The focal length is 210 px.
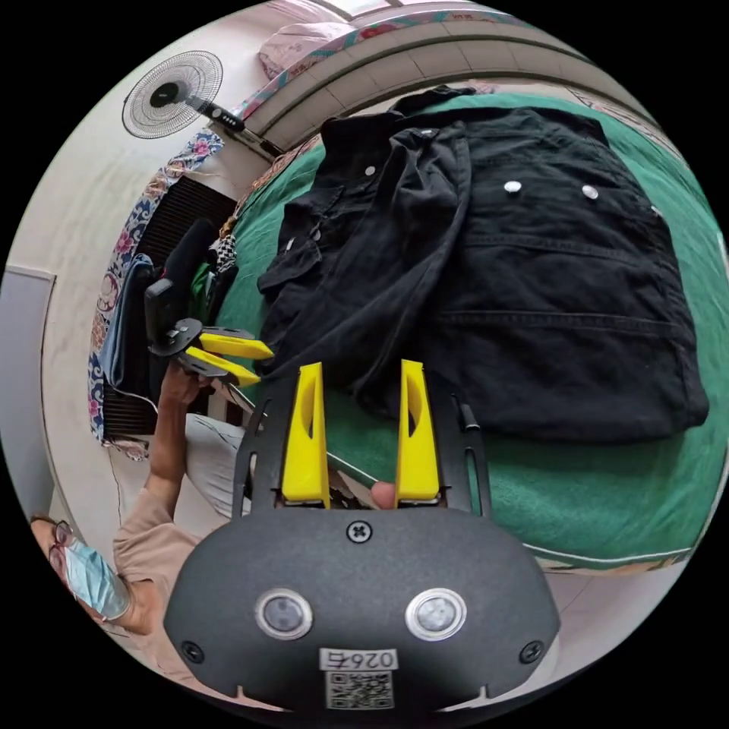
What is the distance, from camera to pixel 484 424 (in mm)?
162

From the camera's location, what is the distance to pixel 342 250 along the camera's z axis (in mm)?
274

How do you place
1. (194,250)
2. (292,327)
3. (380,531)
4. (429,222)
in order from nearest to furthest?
(380,531)
(429,222)
(292,327)
(194,250)

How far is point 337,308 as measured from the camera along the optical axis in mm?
270

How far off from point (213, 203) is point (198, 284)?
2.645 ft

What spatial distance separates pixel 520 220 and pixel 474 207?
0.189 ft

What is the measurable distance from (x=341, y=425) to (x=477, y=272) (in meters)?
0.230

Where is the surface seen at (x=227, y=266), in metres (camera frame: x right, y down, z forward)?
(-0.460, -0.342, 0.573)

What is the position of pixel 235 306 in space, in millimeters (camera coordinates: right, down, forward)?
(-368, -178, 523)

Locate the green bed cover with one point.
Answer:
(600, 487)

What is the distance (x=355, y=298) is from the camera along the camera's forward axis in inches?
10.20

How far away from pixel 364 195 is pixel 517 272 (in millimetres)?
283

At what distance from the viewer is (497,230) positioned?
0.172 metres

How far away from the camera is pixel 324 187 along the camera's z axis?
13.21 inches

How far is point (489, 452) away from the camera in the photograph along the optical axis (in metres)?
0.166

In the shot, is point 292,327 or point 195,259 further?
point 195,259

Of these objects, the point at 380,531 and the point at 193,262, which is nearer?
the point at 380,531

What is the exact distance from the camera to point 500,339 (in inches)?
6.64
